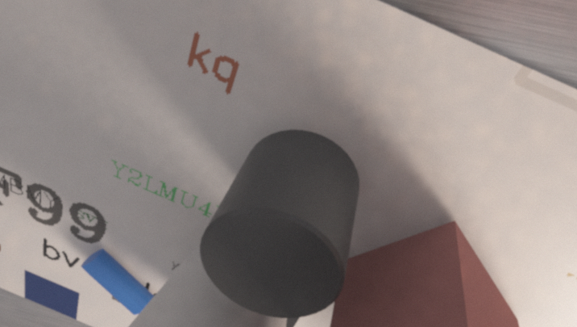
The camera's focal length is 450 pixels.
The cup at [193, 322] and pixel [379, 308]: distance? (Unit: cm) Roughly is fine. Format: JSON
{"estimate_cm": 7}

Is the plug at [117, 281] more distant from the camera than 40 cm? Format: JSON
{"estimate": false}

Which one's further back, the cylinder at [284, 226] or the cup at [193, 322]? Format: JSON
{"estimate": "cup"}

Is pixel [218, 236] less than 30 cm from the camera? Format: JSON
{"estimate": true}

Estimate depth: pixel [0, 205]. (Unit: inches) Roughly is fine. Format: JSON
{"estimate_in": 9}

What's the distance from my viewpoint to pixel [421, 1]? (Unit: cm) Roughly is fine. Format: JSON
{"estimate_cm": 14}

